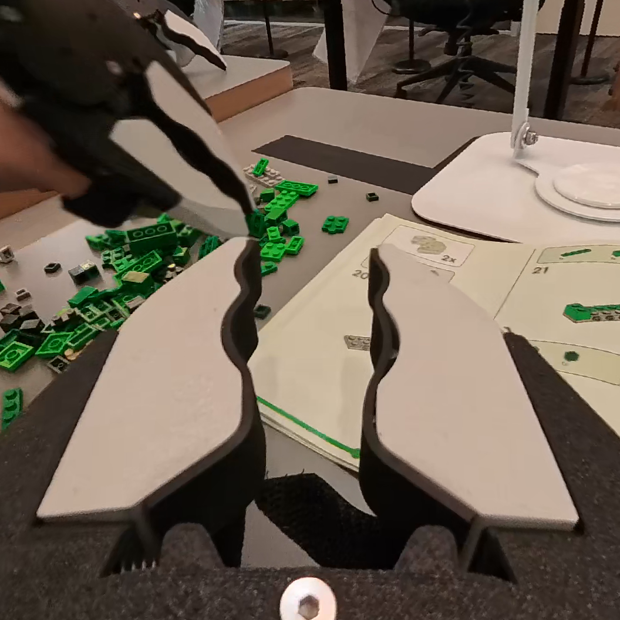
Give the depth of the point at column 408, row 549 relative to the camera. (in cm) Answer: 6.0 cm
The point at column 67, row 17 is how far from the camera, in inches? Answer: 7.4 in
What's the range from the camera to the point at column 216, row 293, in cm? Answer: 10.3 cm
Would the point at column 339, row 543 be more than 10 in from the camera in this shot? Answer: No
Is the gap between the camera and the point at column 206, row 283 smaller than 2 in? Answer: No
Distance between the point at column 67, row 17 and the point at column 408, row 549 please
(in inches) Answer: 9.0 in
